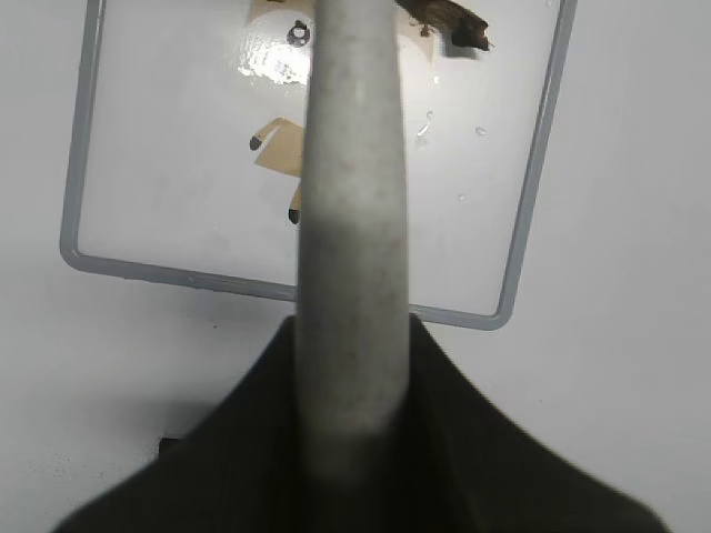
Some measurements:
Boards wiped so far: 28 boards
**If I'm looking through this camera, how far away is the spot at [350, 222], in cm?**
8.6

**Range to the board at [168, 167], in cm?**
26.2

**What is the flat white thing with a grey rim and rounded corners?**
A board or tray

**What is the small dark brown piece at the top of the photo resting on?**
It is on the white board or tray with the grey rim.

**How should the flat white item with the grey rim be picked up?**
Grip it firmly by its rim and keep it level, because its surface looks wet and may be slippery.

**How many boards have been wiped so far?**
28 boards have been wiped so far.

